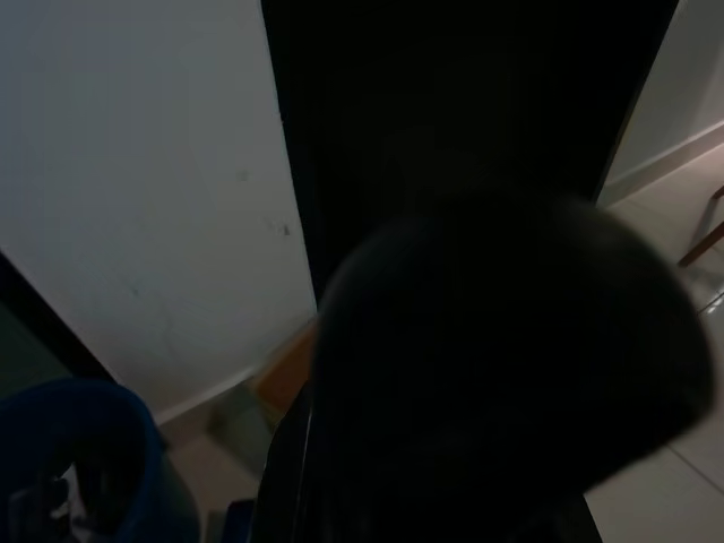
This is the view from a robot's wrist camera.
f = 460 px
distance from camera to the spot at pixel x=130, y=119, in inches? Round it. About 19 in.
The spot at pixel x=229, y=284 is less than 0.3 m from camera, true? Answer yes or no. no
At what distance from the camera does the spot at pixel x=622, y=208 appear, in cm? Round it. About 121 cm.
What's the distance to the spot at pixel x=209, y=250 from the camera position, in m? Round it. Somewhere near 0.64 m.
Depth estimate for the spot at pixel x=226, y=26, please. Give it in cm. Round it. 48 cm or so.
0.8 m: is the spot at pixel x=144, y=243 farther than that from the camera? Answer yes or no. no
